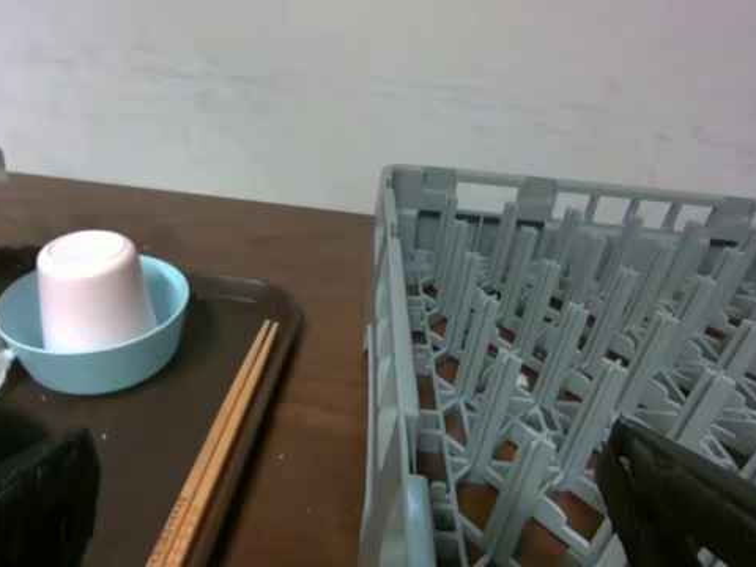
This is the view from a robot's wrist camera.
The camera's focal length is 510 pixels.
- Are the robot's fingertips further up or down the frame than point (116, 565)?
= up
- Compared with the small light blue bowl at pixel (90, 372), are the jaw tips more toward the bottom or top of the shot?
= bottom
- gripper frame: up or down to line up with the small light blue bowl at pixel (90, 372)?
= down
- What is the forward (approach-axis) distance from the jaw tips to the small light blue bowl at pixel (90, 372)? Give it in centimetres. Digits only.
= 18.4
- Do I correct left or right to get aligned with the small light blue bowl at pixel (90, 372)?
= left
